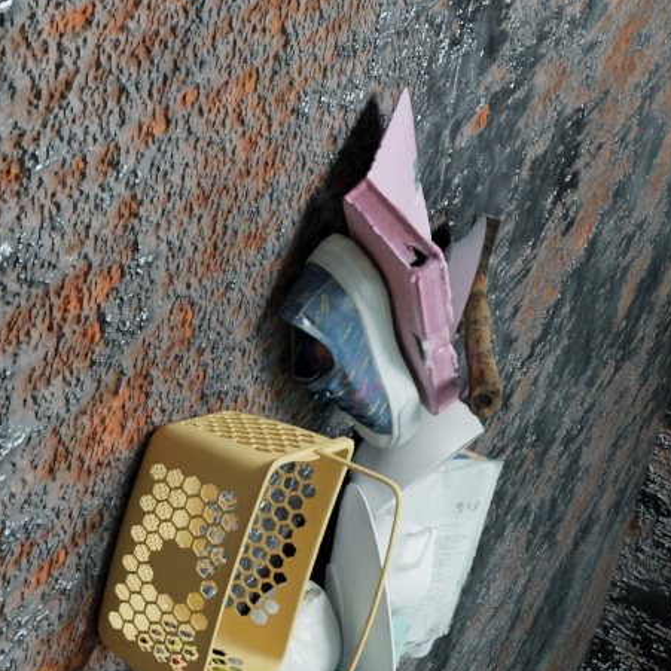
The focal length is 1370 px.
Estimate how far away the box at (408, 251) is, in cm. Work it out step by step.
Edges: (393, 110), (456, 400)
Real span ~ 22.9 cm
Apparent span = sqrt((456 - 393)**2 + (400 - 110)**2) = 297 px
Distance from the camera = focal length * real span / apparent span = 1370 * 22.9 / 297 = 105.6 cm
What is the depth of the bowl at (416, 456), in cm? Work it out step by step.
Edges: (351, 486), (464, 402)
Real span ~ 12.9 cm
Apparent span = sqrt((464 - 351)**2 + (486 - 402)**2) = 141 px
Distance from the camera = focal length * real span / apparent span = 1370 * 12.9 / 141 = 125.3 cm
